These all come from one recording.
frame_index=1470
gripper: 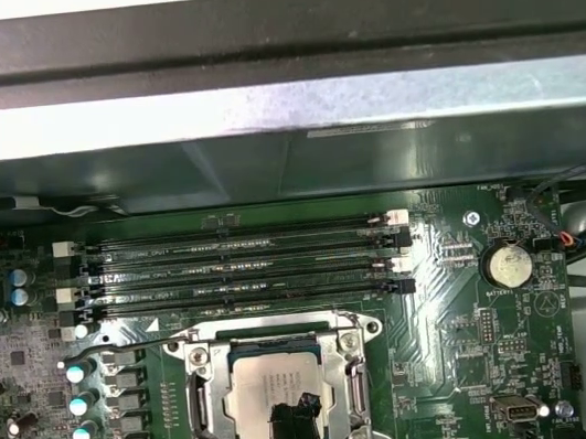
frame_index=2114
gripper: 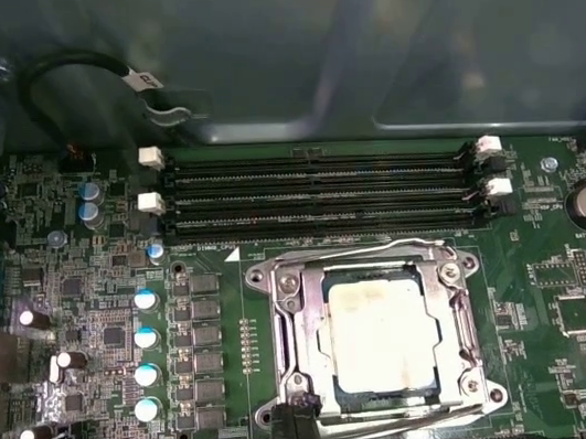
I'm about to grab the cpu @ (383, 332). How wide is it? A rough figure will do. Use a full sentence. The cpu @ (383, 332) is roughly 5 centimeters across.
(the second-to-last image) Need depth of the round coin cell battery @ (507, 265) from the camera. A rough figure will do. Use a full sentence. The round coin cell battery @ (507, 265) has a depth from the camera of 20 centimeters.
